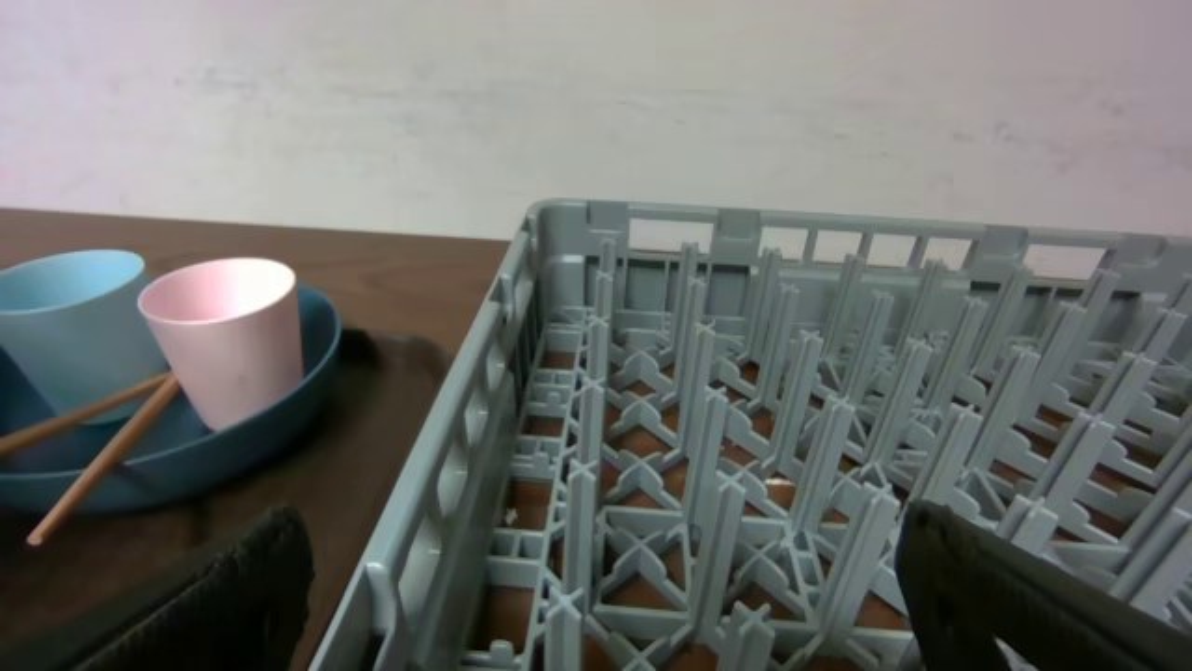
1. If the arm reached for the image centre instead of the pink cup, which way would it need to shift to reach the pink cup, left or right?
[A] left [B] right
[A]
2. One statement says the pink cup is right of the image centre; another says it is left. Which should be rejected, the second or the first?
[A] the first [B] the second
[A]
